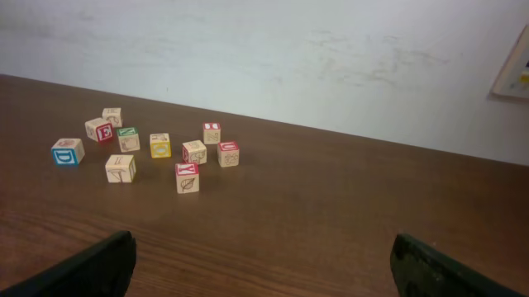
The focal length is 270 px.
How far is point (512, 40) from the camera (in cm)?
47.7
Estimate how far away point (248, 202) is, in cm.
37.5
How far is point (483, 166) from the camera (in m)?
0.556
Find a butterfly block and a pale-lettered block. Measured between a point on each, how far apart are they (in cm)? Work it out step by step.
Butterfly block: at (186, 169), depth ≈ 37.4 cm
Pale-lettered block: at (120, 166), depth ≈ 36.7 cm
Difference in the image plane ≈ 9.0 cm
Depth difference = 37.4 − 36.7 = 0.7 cm
Distance = √(difference in the image plane² + depth difference²) = √(9.0² + 0.7²) = 9.0 cm
